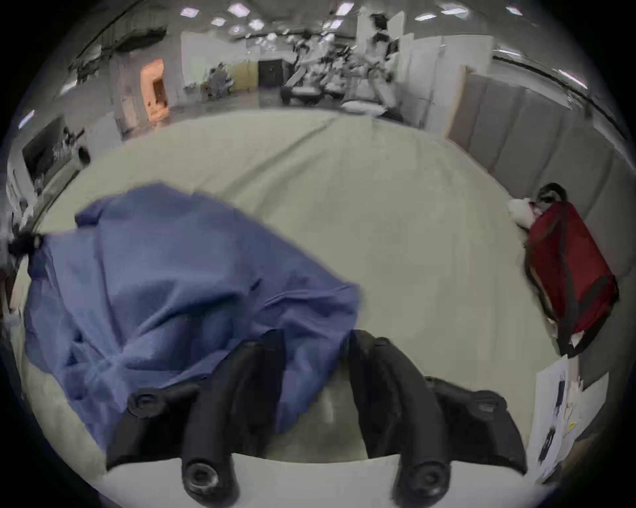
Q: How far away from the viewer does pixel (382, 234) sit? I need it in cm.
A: 17.2
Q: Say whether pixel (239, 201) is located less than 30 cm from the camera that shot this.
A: yes
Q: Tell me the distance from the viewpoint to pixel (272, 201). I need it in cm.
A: 19.0
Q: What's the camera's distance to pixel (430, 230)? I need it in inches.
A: 7.2
